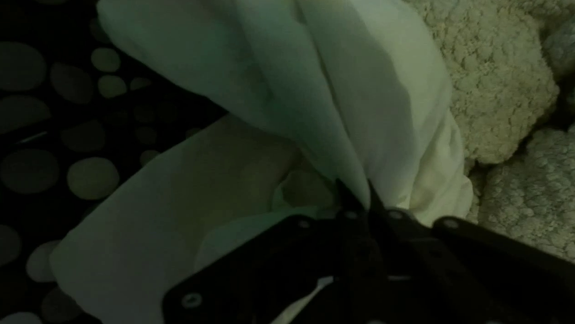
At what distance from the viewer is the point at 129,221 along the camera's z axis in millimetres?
168

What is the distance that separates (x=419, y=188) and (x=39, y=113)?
0.671 feet

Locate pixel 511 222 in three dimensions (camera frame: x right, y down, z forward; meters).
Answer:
(0.203, 0.054, 0.302)

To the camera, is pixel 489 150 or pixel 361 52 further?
pixel 489 150

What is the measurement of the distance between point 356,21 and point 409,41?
0.157 ft

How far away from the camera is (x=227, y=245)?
16.6 cm

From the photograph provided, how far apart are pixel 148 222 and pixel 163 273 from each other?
2.9 cm

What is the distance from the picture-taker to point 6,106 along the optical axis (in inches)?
5.70

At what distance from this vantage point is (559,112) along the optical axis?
1.038 ft

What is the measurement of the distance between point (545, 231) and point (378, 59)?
249 millimetres

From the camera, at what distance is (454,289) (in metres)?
0.080

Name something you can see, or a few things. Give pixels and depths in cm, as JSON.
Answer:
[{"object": "fluffy cream blanket", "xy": [493, 79], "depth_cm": 26.9}, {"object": "white pillow case", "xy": [315, 89], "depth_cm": 14.2}]

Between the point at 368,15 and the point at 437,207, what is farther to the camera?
the point at 437,207

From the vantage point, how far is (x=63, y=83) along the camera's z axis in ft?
0.519

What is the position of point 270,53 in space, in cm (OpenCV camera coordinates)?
(-0.7, -4.6, 14.4)

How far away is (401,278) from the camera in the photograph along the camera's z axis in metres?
0.097

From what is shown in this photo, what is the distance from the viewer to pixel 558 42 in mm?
296

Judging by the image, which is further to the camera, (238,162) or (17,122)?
(238,162)
